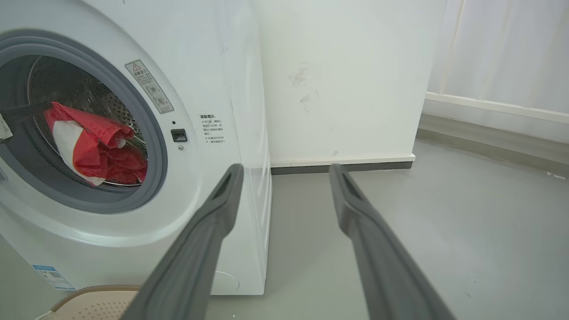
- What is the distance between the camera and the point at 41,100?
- ~18.0 inches
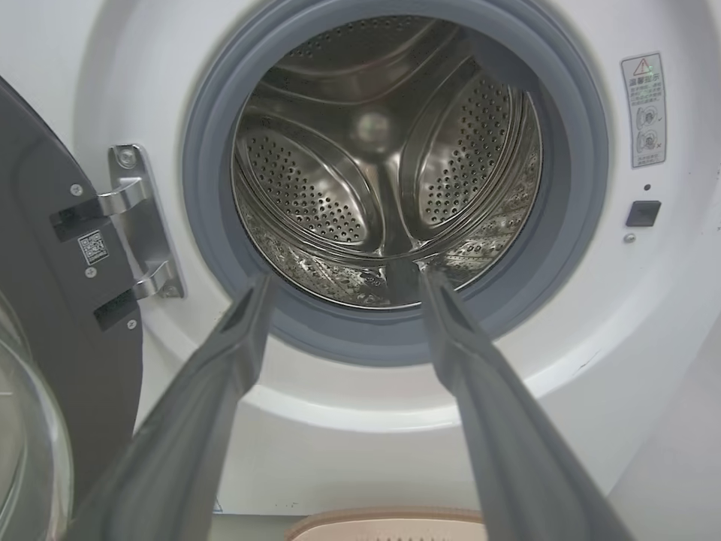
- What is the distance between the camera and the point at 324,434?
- ~16.7 inches
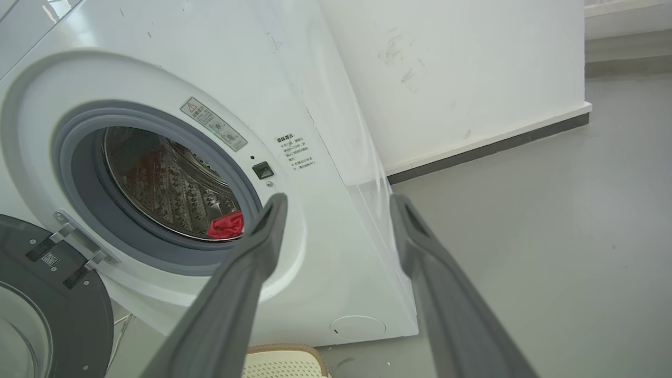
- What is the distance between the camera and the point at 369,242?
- ~15.4 inches
